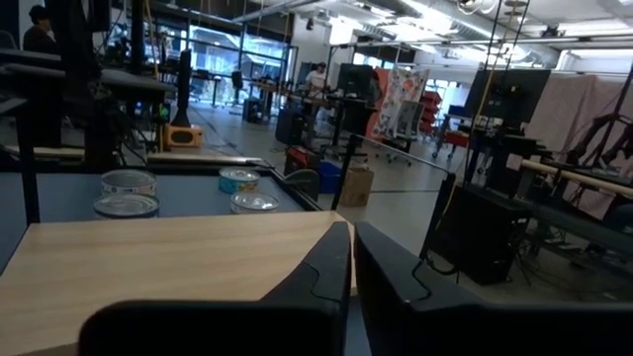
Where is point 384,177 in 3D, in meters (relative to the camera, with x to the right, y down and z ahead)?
(0.855, -0.036, 4.217)

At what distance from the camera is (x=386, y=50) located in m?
4.957

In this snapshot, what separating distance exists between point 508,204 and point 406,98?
2.628 m

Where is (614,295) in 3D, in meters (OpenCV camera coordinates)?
(2.045, 0.794, 2.210)

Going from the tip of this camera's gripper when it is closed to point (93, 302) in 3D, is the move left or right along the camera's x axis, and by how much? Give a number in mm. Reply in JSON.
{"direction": "left", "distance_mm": 193}

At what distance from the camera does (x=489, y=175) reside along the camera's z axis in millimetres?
2844

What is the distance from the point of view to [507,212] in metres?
1.974

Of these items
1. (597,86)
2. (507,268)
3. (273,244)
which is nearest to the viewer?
(273,244)

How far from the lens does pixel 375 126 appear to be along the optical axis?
4694 millimetres

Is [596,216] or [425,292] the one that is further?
[596,216]

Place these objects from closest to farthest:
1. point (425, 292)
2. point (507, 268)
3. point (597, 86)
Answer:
1. point (425, 292)
2. point (507, 268)
3. point (597, 86)

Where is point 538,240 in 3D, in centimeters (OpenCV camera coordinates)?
(161.8, 44.5, 235.2)

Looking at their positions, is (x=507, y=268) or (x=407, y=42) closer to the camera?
(x=507, y=268)

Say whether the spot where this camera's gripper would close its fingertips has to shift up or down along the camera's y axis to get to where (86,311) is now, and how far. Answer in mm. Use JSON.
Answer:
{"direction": "down", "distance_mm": 83}

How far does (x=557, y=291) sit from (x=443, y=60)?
383.1 centimetres

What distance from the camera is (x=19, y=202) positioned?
46.9cm

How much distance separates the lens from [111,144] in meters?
0.631

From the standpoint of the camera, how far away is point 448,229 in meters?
2.299

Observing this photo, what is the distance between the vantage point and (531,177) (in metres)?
2.340

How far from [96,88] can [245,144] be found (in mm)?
3311

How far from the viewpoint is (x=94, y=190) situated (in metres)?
0.555

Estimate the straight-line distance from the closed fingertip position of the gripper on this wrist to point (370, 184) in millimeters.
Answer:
3056

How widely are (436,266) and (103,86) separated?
6.985 ft

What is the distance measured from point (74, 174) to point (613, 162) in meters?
3.355

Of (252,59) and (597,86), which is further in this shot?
(252,59)

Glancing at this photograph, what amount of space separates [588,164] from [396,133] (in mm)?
2311

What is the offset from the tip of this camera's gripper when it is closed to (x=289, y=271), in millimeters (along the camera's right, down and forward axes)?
(-43, 81, 244)
